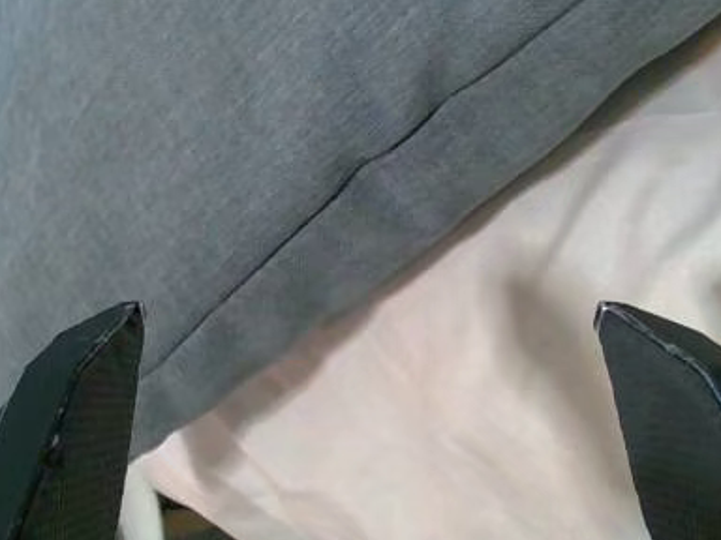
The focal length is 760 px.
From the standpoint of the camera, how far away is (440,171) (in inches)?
6.22

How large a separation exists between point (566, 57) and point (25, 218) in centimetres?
13.7

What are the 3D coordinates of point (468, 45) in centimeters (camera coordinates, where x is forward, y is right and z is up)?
(14.4, 2.1, 4.3)

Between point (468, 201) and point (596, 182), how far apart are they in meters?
0.033

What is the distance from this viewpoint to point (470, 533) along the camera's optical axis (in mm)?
232

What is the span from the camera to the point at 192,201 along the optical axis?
163 mm

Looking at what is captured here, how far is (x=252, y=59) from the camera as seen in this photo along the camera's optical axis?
153 mm

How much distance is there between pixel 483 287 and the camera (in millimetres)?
200

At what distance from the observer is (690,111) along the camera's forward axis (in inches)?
6.55

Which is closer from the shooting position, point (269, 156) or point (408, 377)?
point (269, 156)

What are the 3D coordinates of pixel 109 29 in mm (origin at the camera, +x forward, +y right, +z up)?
(170, -58, 56)

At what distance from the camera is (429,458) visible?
23.1 centimetres

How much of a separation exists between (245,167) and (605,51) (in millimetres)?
75

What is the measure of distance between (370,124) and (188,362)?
0.260 ft

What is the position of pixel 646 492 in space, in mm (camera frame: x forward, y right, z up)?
(101, 36, -28)

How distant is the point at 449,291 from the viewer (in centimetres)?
20.5

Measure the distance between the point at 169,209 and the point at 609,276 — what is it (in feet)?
0.330

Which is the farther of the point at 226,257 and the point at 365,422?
the point at 365,422

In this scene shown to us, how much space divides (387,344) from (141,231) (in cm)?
8.6

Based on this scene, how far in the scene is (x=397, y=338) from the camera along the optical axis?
223 millimetres

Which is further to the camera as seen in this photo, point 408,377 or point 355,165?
point 408,377
